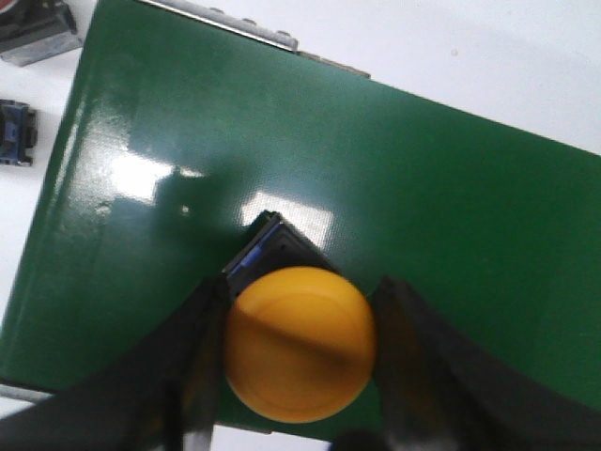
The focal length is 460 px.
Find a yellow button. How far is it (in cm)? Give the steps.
Position in the image: (299, 356)
Opposite edges: (300, 267), (300, 422)
Size in the image = 422 - 267 = 155 px
Physical size ~ 4.0 cm
Distance from the camera = focal length * physical size / size in the image = 460 * 4.0 / 155 = 11.9 cm
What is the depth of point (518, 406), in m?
0.07
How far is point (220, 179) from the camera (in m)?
0.18
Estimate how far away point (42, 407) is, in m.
0.07
